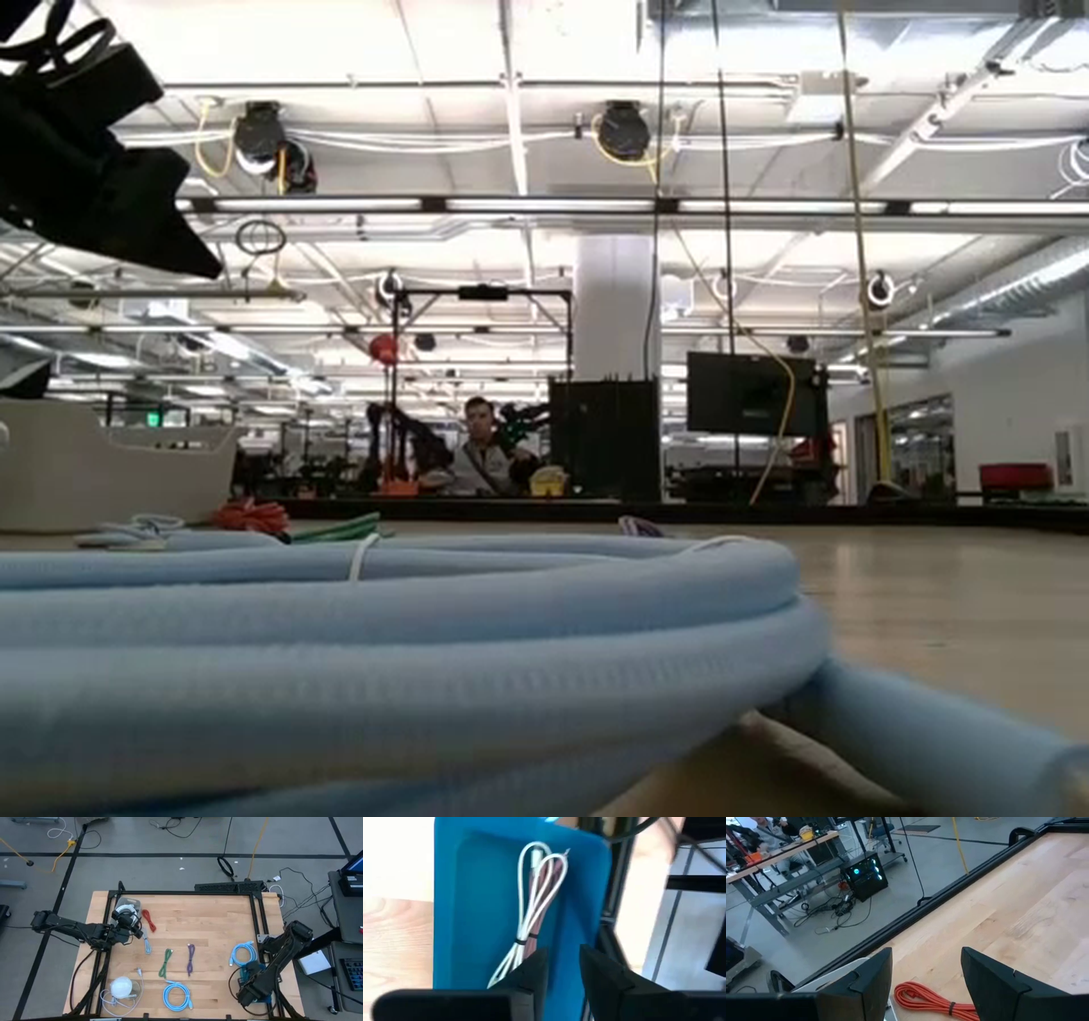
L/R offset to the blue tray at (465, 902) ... 9 centimetres left.
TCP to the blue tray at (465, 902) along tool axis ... 8 centimetres.
